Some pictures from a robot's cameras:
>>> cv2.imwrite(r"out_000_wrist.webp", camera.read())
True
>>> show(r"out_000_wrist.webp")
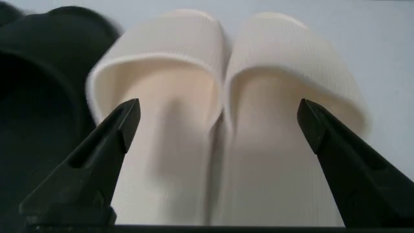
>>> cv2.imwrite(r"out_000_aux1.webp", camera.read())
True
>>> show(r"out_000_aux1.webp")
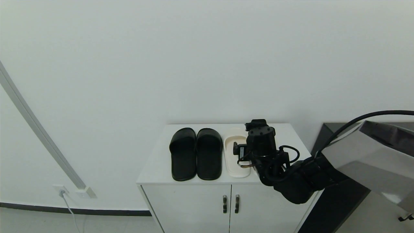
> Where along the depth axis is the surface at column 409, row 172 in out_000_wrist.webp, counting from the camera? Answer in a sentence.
It's roughly 18.1 cm from the lens.
